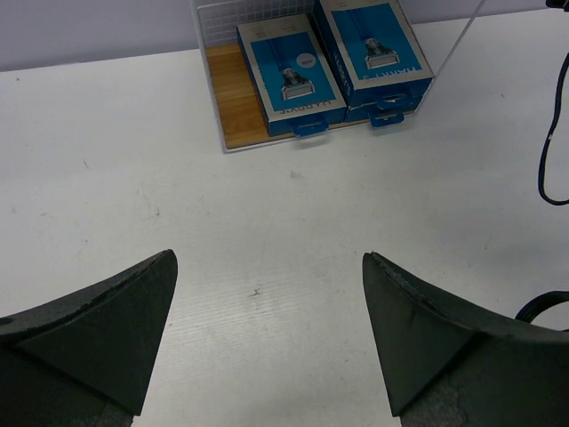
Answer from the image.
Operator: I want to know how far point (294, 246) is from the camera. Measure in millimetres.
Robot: 453 mm.
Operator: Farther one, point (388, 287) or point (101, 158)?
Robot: It's point (101, 158).
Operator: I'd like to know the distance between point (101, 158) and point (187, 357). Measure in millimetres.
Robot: That's roughly 299 mm.
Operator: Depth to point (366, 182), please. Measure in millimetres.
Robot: It's roughly 490 mm from the lens.
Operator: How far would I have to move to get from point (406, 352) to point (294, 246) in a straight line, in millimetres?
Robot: I'd say 356 mm.
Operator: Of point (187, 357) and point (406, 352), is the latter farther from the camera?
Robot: nope
